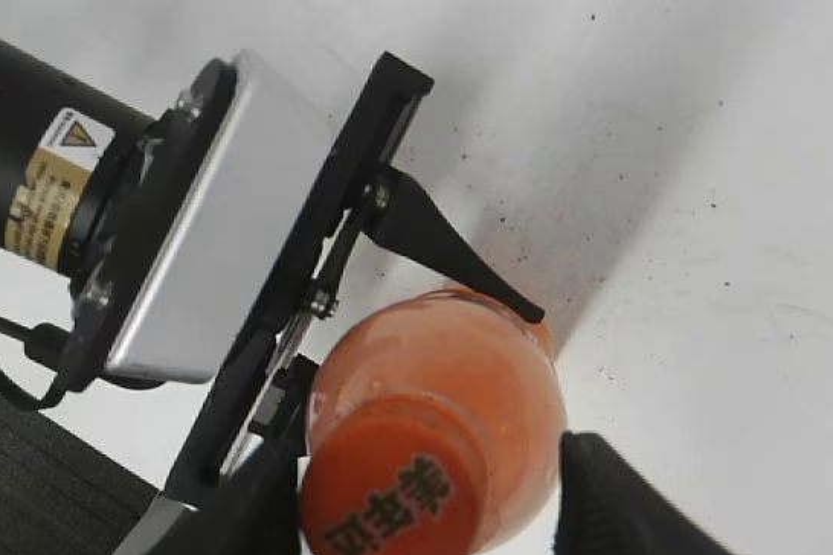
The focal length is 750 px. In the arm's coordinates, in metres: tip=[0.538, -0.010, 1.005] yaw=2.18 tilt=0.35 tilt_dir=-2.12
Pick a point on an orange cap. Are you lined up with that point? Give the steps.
Orange cap: at (395, 479)
Spot straight below the gripper: (431, 494)
Gap right in the image ≈ -0.004 m
Gap up in the image ≈ 0.004 m
Image right, in the arm's axes = (cos(yaw), sin(yaw)) = (cos(2.18), sin(2.18)) = (-0.572, 0.820)
Image up, in the arm's axes = (-sin(yaw), cos(yaw)) = (-0.820, -0.572)
Move = gap right · image right + gap up · image up = -0.004 · (-0.572, 0.820) + 0.004 · (-0.820, -0.572) = (-0.001, -0.006) m
New position = tip + move = (0.538, -0.010) + (-0.001, -0.006) = (0.537, -0.016) m
Length of the move = √((-0.001)² + (-0.006)²) = 0.006 m
Lined up (within 0.02 m)? 0.006 < 0.02, so yes
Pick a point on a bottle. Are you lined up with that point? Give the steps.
Bottle: at (437, 420)
Spot straight below the gripper: (431, 494)
Gap right in the image ≈ 0.001 m
Gap up in the image ≈ 0.012 m
Image right, in the arm's axes = (cos(yaw), sin(yaw)) = (cos(2.18), sin(2.18)) = (-0.572, 0.820)
Image up, in the arm's axes = (-sin(yaw), cos(yaw)) = (-0.820, -0.572)
Move = gap right · image right + gap up · image up = 0.001 · (-0.572, 0.820) + 0.012 · (-0.820, -0.572) = (-0.010, -0.006) m
New position = tip + move = (0.538, -0.010) + (-0.010, -0.006) = (0.528, -0.016) m
Length of the move = √((-0.010)² + (-0.006)²) = 0.012 m
Lined up (within 0.02 m)? 0.012 < 0.02, so yes
